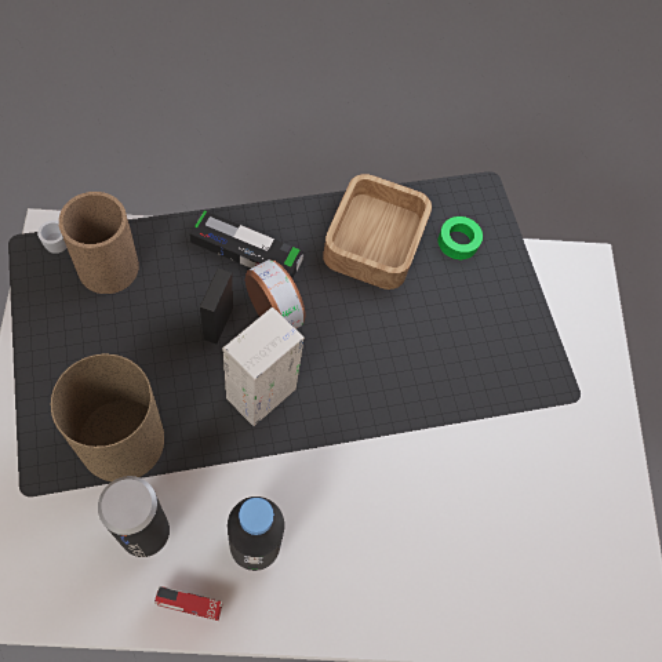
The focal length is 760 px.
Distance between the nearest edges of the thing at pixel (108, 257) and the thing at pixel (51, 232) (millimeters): 21
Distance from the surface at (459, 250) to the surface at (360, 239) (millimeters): 124
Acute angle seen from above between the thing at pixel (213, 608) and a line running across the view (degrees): 12
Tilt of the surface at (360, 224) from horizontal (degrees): 0
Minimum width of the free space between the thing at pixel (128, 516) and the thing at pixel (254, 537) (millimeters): 63
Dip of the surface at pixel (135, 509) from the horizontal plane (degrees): 0
